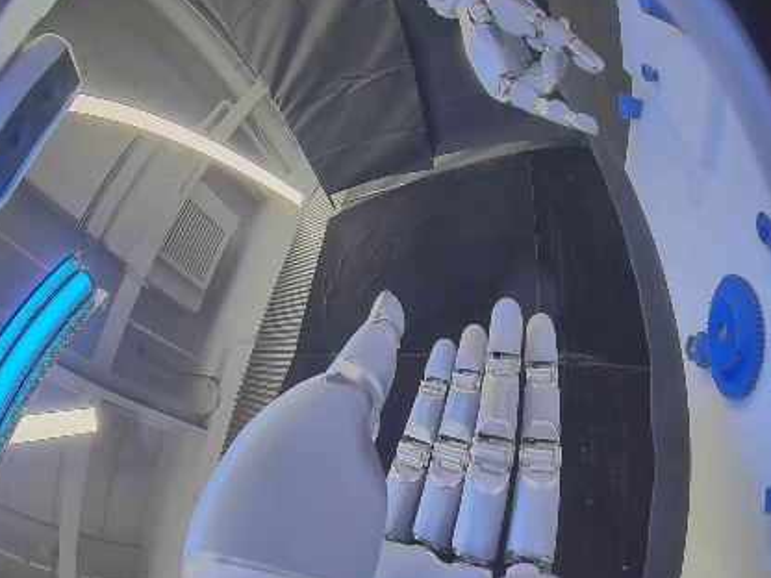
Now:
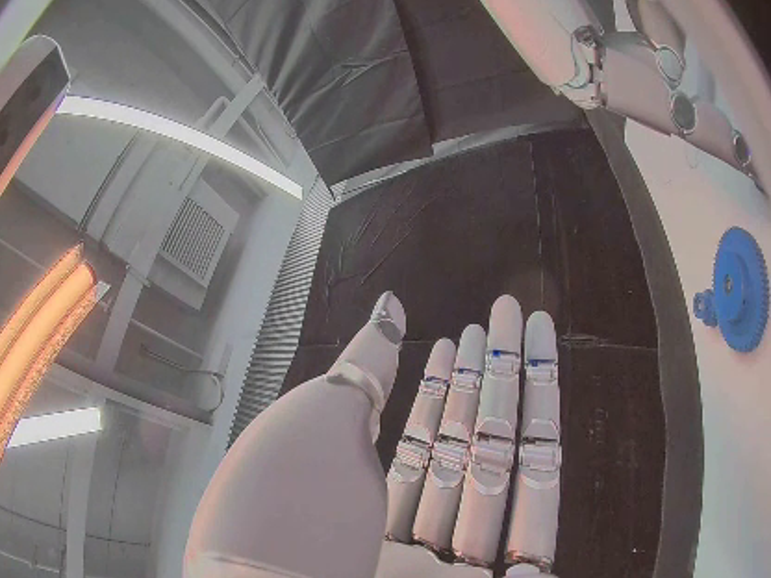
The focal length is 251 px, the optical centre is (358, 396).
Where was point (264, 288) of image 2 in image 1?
[262, 293]
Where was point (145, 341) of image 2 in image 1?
[143, 342]
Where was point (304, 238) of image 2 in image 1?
[304, 245]
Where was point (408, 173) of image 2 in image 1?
[408, 185]
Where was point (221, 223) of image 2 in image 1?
[221, 226]
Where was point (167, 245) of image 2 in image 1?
[167, 246]
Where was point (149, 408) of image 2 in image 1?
[144, 410]
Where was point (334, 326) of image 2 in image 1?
[332, 336]
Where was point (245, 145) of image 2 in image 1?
[247, 150]
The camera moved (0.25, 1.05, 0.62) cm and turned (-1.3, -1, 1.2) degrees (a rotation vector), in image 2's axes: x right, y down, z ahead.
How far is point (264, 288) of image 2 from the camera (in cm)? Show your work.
In image 1: (262, 293)
Lens distortion: too large to triangulate
Depth ≈ 176.7 cm
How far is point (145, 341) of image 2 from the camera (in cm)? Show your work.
In image 1: (143, 342)
Lens distortion: too large to triangulate
Depth ≈ 164.1 cm
